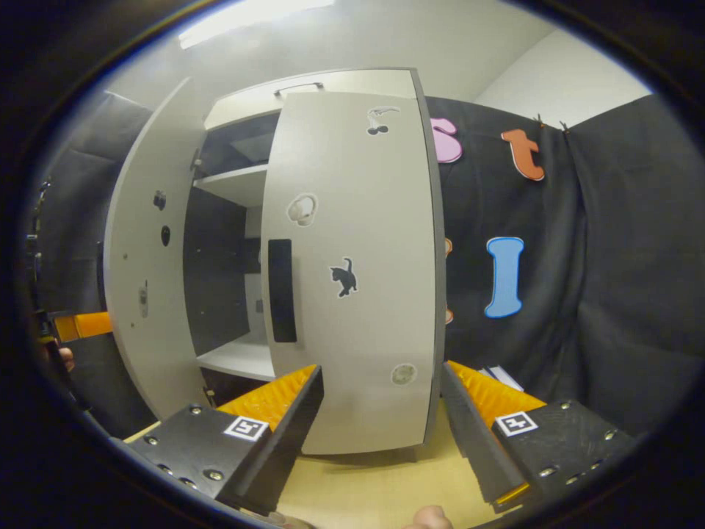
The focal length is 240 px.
* **camera-to-black cat at (344, 278) distance (meters):** 0.36
* **depth at the point at (385, 268) (meters):** 0.36
* **the point at (413, 332) camera depth (meters):** 0.35
* **d(the point at (384, 144), the point at (211, 137)) (meters):** 0.41
